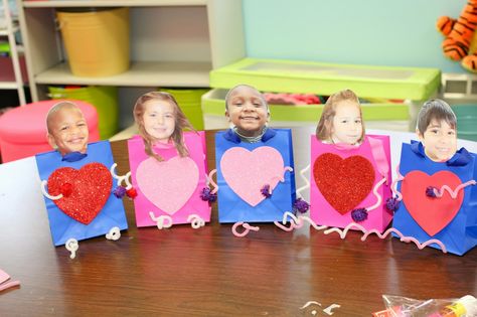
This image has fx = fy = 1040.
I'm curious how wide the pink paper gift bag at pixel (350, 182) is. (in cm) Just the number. 15
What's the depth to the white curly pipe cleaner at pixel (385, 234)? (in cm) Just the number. 187
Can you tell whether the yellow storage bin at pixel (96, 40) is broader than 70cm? No
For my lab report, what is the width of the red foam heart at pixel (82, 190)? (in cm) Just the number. 11
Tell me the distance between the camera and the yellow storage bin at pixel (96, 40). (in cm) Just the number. 376
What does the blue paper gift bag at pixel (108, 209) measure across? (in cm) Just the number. 13
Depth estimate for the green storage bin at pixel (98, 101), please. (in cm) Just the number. 395
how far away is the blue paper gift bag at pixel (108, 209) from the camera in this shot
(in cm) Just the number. 195
